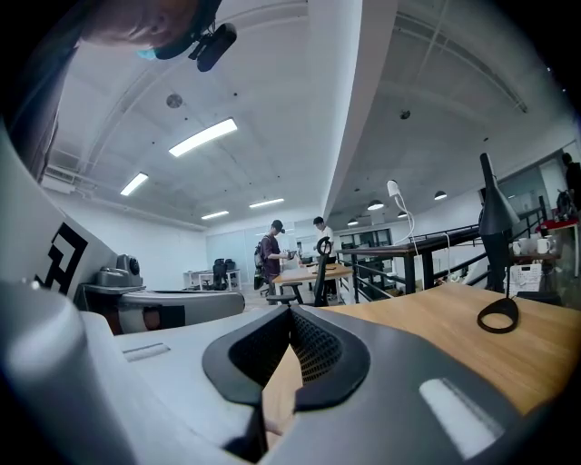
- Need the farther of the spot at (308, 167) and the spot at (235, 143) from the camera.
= spot at (308, 167)
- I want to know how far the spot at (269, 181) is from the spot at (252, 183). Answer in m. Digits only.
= 0.53
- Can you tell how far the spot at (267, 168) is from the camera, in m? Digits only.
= 3.52
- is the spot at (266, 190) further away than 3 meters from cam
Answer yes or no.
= Yes
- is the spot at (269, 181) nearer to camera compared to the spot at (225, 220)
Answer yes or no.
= Yes
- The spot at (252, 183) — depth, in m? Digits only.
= 4.11
